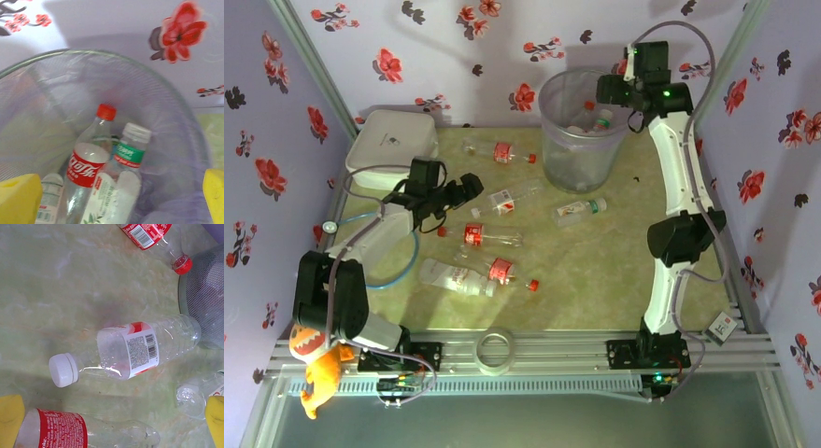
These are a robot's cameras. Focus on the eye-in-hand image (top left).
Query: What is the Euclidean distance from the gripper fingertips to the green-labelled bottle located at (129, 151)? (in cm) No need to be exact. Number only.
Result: 18
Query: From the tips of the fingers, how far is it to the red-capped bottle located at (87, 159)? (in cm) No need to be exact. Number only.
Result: 21
